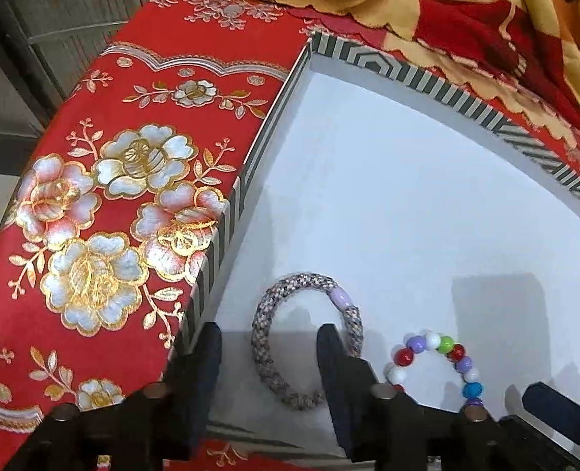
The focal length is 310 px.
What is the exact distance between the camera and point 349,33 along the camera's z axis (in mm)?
237

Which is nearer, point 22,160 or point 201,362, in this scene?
point 201,362

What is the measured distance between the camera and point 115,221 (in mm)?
153

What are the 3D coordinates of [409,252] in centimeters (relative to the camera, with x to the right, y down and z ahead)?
(6.7, 0.9, 16.6)

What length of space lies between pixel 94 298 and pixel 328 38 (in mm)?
209

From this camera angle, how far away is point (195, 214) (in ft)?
0.53

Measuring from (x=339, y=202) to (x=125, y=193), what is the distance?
12.0cm

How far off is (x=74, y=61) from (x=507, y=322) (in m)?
1.06

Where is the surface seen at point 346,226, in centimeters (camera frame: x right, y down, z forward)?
(3.0, -0.5, 16.6)

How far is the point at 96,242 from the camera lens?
0.15 meters

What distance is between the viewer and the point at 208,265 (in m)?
0.12

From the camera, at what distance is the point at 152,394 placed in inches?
2.78

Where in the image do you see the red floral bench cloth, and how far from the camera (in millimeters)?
[87, 242], 146 millimeters

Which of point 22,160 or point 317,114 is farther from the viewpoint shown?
point 22,160

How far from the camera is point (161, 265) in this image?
0.489 feet

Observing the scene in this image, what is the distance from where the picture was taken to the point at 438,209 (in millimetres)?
178

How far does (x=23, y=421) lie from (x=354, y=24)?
0.39 m

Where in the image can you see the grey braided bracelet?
(303, 333)

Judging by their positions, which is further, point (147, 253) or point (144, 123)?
point (144, 123)
